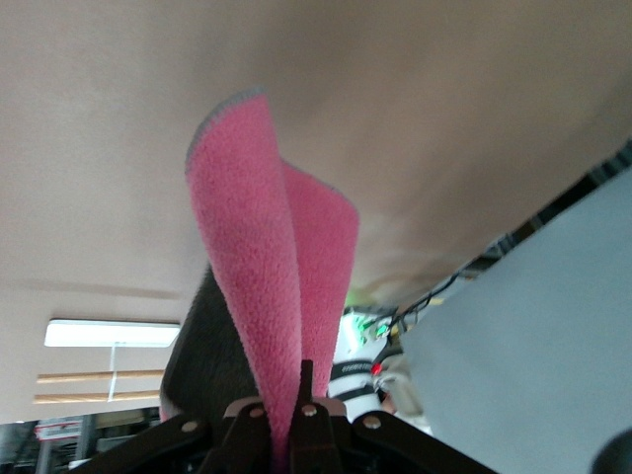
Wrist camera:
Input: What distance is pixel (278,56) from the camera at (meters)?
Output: About 0.372 m
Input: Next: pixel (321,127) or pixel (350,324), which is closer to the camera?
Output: Pixel (321,127)
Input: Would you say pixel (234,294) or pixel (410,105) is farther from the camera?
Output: Pixel (410,105)
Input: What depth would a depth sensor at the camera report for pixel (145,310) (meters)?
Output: About 0.735 m
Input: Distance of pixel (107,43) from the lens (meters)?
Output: About 0.330 m
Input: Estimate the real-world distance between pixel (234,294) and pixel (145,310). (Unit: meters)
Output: About 0.682 m
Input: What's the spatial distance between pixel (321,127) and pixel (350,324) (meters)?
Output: About 0.605 m
